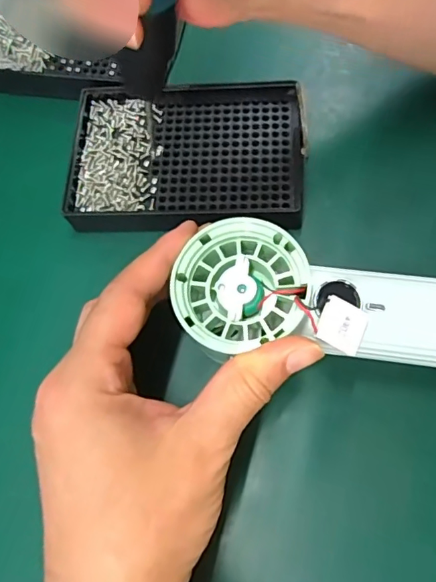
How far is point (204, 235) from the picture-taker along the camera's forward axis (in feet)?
0.757

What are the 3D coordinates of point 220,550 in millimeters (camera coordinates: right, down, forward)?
(1, 121, 245)

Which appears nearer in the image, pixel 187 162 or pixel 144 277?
pixel 144 277

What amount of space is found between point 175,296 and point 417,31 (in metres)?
0.168

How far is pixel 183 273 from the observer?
22.9cm

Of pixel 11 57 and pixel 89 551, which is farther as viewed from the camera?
pixel 11 57

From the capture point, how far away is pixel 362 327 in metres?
0.218

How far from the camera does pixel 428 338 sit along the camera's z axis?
0.218m

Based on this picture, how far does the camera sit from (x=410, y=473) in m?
0.244

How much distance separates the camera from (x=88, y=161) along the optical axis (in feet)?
0.976

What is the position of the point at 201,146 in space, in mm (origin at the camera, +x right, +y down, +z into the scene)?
(-10, -88, 294)

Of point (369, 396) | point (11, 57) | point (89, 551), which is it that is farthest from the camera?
point (11, 57)

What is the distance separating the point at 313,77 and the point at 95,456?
0.840 ft

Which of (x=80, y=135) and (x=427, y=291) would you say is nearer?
(x=427, y=291)

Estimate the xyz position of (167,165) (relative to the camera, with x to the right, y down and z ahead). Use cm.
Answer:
(-3.0, -7.6, 29.3)

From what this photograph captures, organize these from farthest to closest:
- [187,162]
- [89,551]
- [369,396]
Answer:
[187,162], [369,396], [89,551]

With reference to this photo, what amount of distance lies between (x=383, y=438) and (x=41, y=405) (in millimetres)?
162

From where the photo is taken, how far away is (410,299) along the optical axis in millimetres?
224

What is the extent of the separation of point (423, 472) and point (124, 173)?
0.226 meters

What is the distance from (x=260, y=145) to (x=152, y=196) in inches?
2.80

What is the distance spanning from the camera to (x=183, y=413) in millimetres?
202

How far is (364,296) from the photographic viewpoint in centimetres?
22.6
